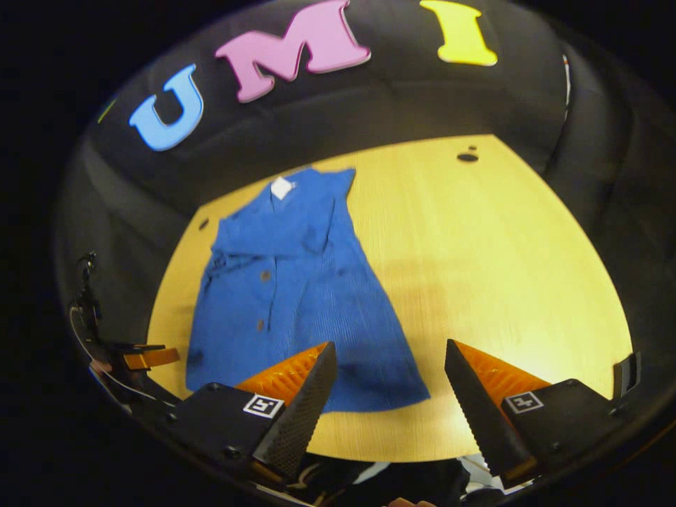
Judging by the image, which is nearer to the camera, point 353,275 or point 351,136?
point 353,275

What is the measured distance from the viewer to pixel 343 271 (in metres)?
0.34

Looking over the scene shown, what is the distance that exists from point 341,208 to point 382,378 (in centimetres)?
36.4

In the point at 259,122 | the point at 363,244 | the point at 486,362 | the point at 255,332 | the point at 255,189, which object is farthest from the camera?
the point at 255,189

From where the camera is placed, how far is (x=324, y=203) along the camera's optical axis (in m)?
0.49

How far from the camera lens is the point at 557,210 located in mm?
268

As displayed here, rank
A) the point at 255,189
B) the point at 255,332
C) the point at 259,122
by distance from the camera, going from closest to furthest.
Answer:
the point at 255,332
the point at 259,122
the point at 255,189

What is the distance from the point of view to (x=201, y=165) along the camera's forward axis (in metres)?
0.63

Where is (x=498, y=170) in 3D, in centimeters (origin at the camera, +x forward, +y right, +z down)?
(38.9, 35.5, -22.5)

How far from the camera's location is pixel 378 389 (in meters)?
0.21

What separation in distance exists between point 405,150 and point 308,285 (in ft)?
1.62

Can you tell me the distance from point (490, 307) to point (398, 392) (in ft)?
0.55

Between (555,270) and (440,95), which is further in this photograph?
(440,95)

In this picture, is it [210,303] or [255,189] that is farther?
[255,189]

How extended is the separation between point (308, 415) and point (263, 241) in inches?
17.14

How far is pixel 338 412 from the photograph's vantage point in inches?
8.63

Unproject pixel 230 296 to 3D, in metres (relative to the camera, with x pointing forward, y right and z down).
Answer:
(0.395, -0.210, 0.090)

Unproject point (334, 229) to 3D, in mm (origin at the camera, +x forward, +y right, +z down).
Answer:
(425, -7, -50)

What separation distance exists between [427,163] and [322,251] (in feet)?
1.17

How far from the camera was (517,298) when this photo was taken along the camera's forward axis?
0.731ft

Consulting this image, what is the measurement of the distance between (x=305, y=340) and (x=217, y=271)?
0.29 m

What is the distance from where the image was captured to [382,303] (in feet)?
0.94

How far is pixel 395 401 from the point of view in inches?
7.83
